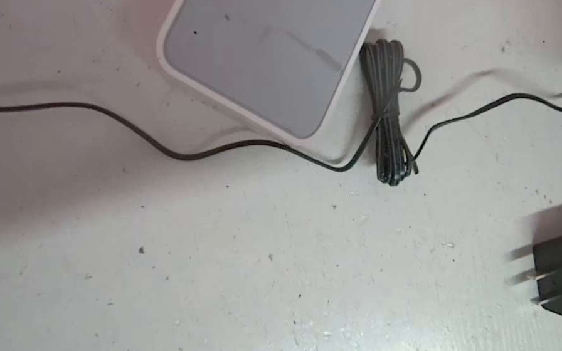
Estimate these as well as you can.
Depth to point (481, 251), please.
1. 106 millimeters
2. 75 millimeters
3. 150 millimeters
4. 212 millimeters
4
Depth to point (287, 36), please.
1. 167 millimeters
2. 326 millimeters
1
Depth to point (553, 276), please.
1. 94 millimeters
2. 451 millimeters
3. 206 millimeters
3
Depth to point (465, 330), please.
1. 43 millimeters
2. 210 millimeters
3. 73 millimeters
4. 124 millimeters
2
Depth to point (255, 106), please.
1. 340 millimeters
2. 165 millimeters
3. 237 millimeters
2
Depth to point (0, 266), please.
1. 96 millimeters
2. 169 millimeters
2
